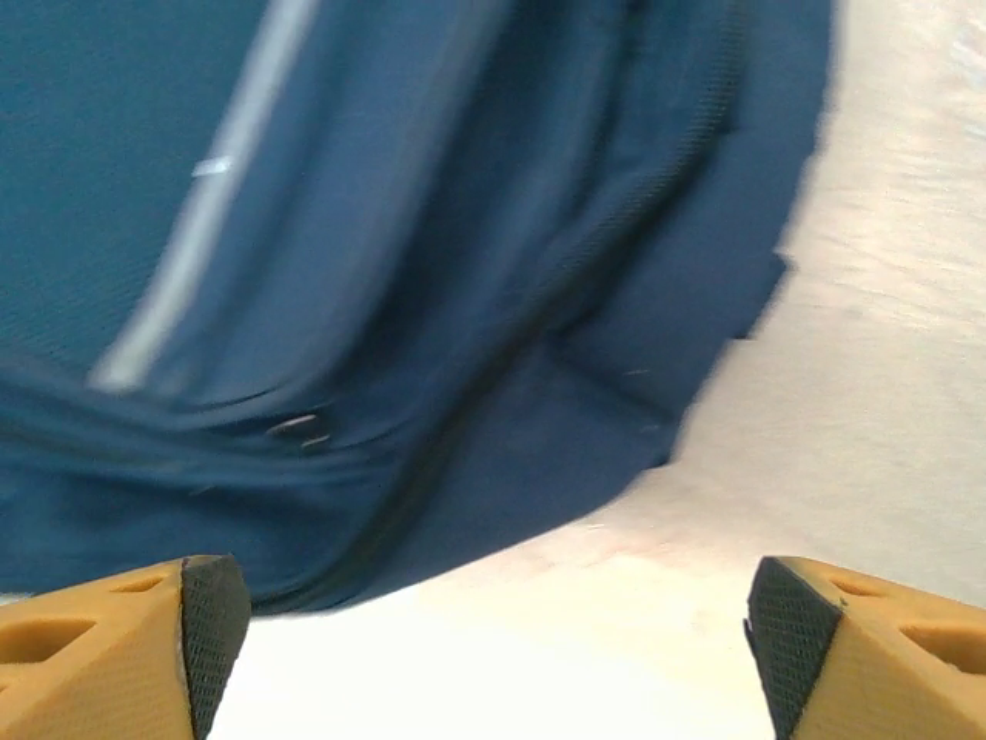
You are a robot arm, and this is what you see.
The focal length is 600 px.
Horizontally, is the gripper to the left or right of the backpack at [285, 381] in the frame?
right
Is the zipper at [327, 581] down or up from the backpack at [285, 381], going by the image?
down
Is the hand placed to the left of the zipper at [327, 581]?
no
